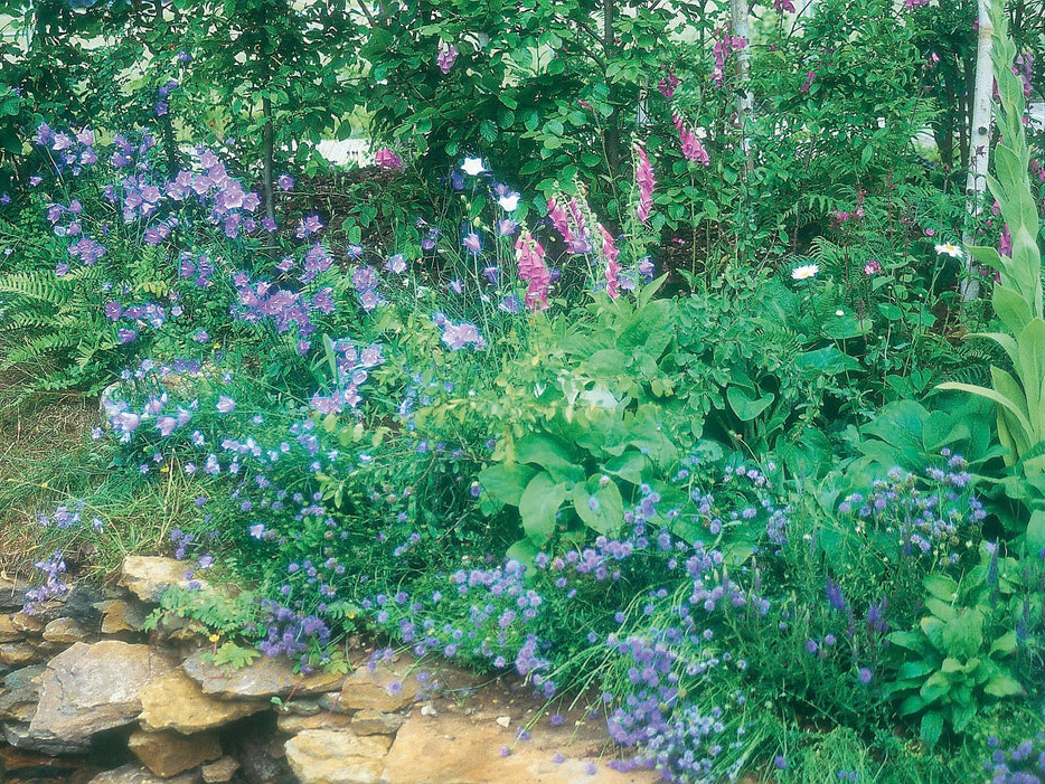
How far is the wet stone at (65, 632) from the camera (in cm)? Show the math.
Endpoints: (42, 633), (89, 632)
Actual span ~ 16.4 cm
Span in pixels = sqrt((89 - 42)**2 + (633 - 632)**2) = 47 px
Focal length ~ 1100 px
Distance from the camera = focal length * actual span / span in pixels = 1100 * 16.4 / 47 = 383.8 cm
